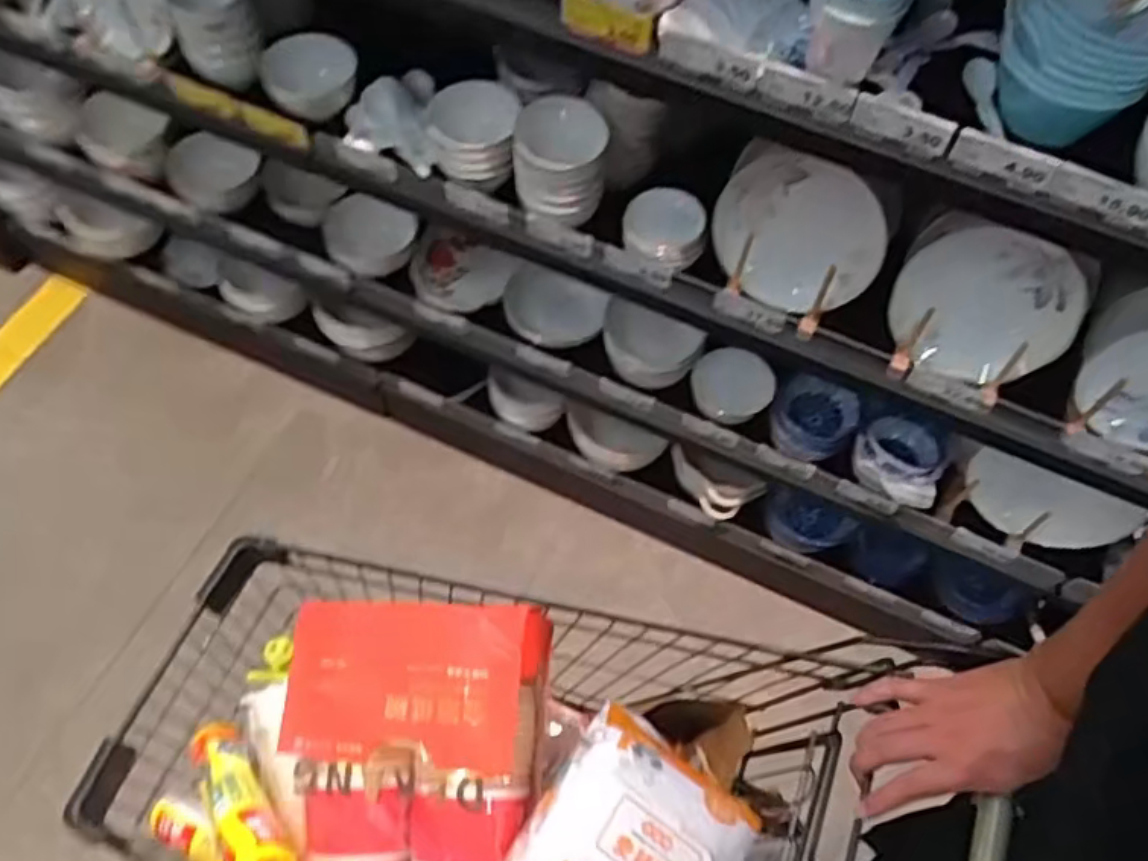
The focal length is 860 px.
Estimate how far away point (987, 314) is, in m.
1.008
